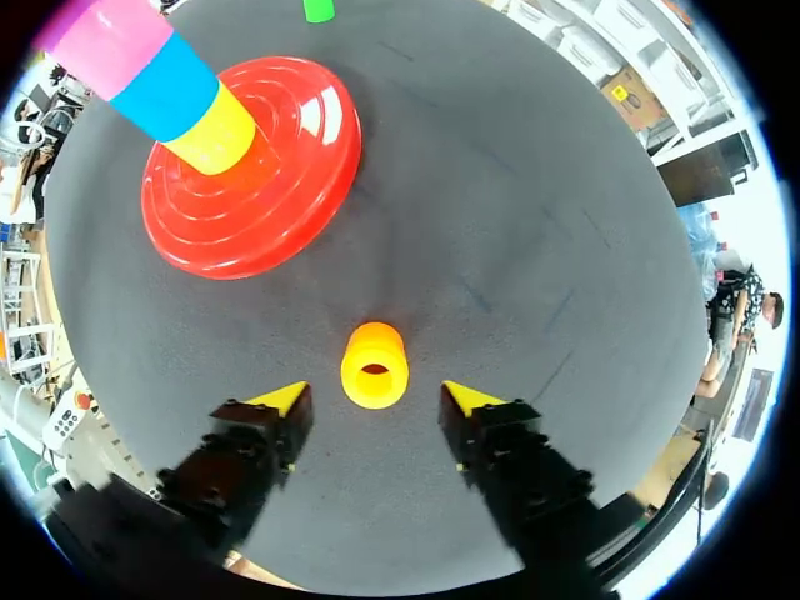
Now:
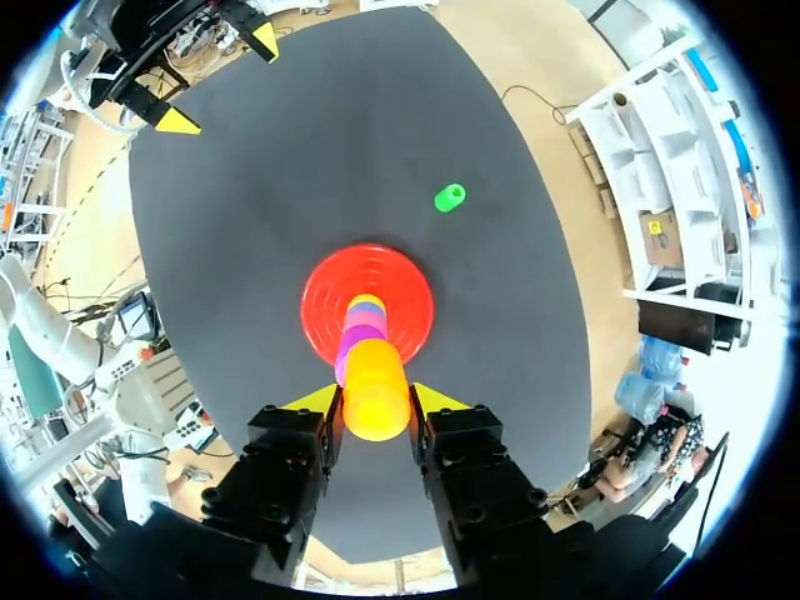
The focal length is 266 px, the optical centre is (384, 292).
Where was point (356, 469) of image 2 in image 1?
[352, 508]
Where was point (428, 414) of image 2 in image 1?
on the gripper
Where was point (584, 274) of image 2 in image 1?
hidden
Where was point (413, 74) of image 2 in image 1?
out of view
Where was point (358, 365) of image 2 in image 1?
moved
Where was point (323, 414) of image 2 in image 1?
on the gripper
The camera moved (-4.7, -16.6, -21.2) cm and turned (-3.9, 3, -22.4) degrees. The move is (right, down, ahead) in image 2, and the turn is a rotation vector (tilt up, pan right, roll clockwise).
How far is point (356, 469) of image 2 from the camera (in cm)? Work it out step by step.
Match in image 1: (352, 508)
Lens distortion: too large to triangulate
Depth ≈ 37.3 cm
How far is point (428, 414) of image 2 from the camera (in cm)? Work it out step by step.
Match in image 1: it moves with the camera, so can't triangulate
Depth ≈ 8.4 cm
